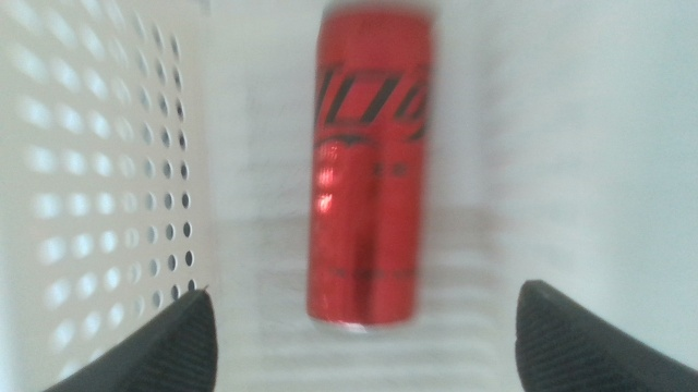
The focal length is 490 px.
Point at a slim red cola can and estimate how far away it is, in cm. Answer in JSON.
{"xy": [384, 224], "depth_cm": 21.0}
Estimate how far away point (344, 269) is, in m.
0.209
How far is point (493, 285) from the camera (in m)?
0.263
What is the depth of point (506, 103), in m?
0.269
